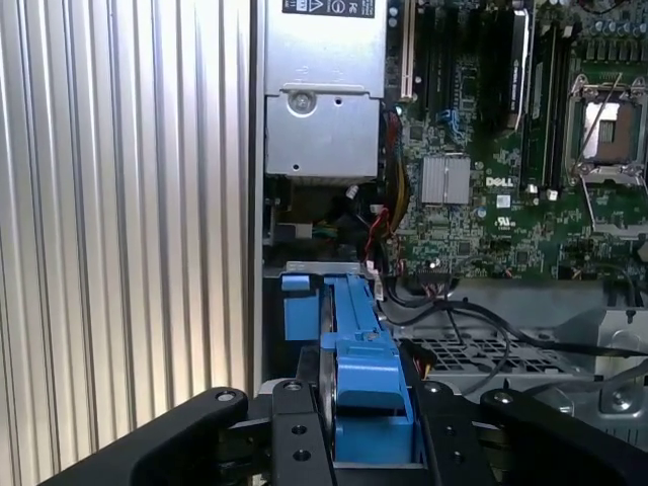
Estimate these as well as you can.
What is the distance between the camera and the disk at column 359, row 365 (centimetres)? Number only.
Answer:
11.2
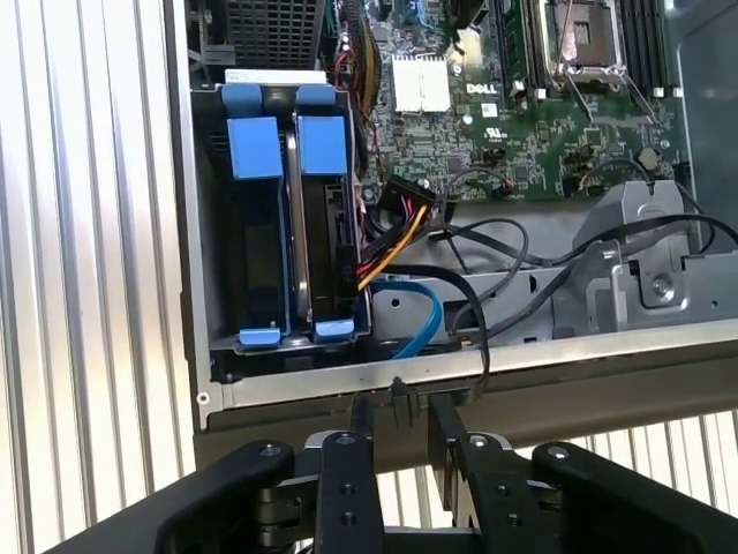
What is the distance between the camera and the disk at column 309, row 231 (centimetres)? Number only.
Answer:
20.6
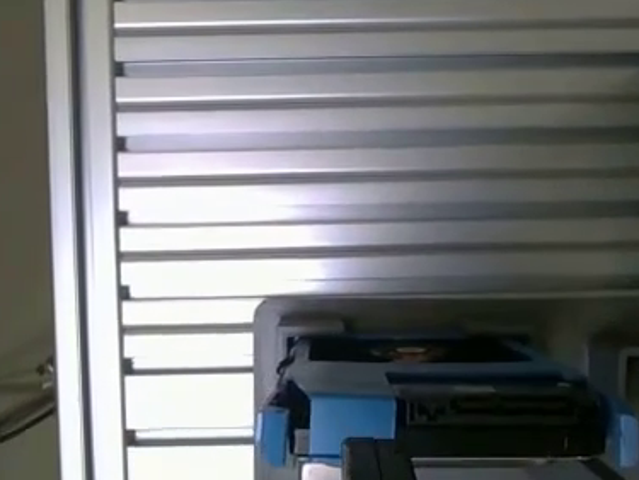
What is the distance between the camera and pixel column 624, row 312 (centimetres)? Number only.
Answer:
35.8
